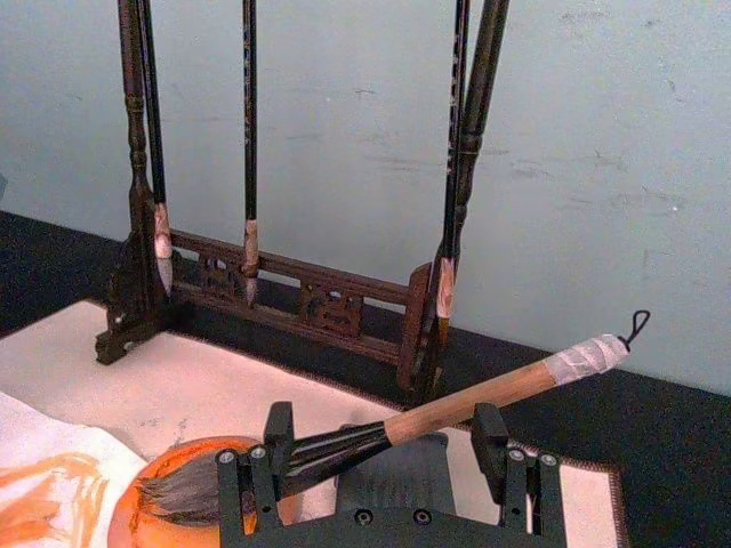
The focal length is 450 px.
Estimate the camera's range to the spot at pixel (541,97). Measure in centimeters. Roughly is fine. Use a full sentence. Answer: From the lens, the spot at pixel (541,97) is about 37 cm away.
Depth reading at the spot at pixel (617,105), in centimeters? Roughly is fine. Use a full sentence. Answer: The camera is separated from the spot at pixel (617,105) by 35 cm.
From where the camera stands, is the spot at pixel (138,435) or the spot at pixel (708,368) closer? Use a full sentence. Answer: Of the two, the spot at pixel (138,435) and the spot at pixel (708,368), the one nearest the camera is the spot at pixel (138,435).
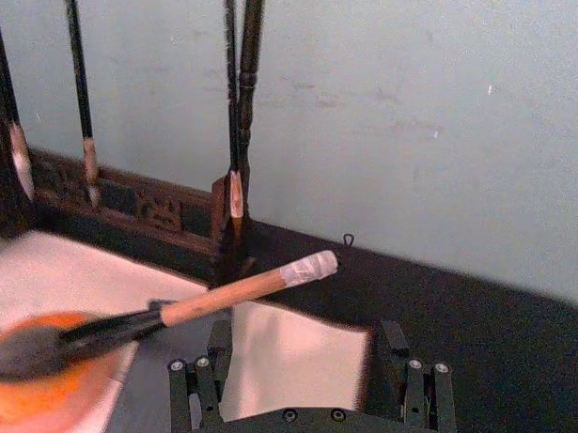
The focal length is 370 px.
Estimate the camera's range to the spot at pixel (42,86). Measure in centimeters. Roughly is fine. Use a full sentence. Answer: From the lens, the spot at pixel (42,86) is about 52 cm away.
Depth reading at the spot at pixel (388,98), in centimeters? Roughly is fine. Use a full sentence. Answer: The camera is separated from the spot at pixel (388,98) by 39 cm.
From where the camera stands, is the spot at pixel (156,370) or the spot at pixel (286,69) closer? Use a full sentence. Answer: Of the two, the spot at pixel (156,370) and the spot at pixel (286,69), the one nearest the camera is the spot at pixel (156,370).
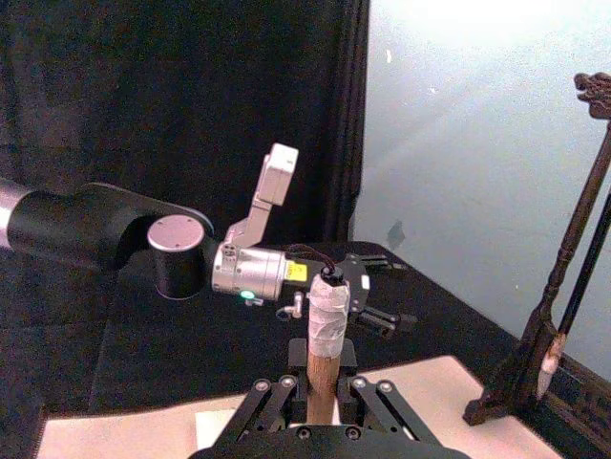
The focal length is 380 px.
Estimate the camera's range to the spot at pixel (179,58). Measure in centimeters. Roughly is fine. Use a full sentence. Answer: From the lens, the spot at pixel (179,58) is about 83 cm away.
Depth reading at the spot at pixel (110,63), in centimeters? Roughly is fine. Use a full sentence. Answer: The camera is separated from the spot at pixel (110,63) by 78 cm.
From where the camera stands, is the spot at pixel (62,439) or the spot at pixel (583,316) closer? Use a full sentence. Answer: Of the two, the spot at pixel (62,439) and the spot at pixel (583,316), the one nearest the camera is the spot at pixel (62,439).
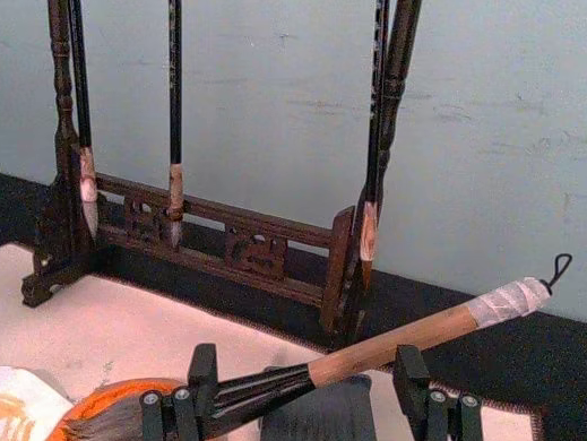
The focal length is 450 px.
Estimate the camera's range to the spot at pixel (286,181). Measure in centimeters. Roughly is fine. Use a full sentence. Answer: From the lens, the spot at pixel (286,181) is about 48 cm away.
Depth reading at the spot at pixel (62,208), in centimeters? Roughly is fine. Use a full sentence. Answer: The camera is separated from the spot at pixel (62,208) by 37 cm.
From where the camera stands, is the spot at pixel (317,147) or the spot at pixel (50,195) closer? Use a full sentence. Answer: Of the two, the spot at pixel (317,147) and the spot at pixel (50,195), the one nearest the camera is the spot at pixel (50,195).
